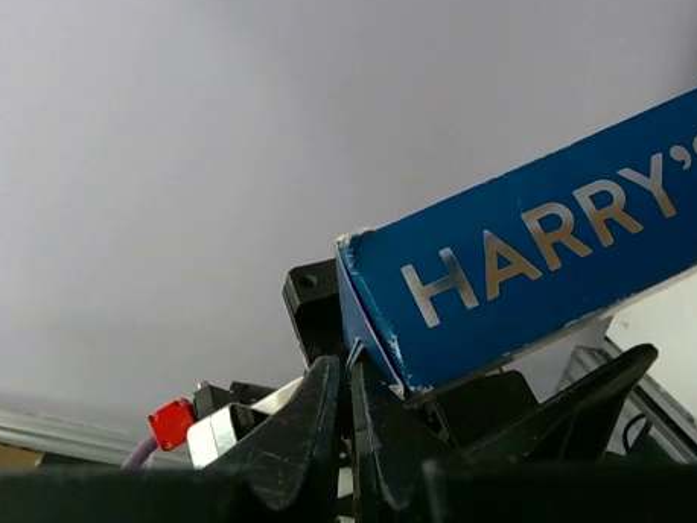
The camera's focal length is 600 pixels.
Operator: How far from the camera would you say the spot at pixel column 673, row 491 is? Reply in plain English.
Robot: It's about 3.2 cm away.
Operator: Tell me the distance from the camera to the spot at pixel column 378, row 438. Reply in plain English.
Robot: It's 8.7 cm away.
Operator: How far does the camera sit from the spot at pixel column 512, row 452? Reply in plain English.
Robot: 21.9 cm or so.
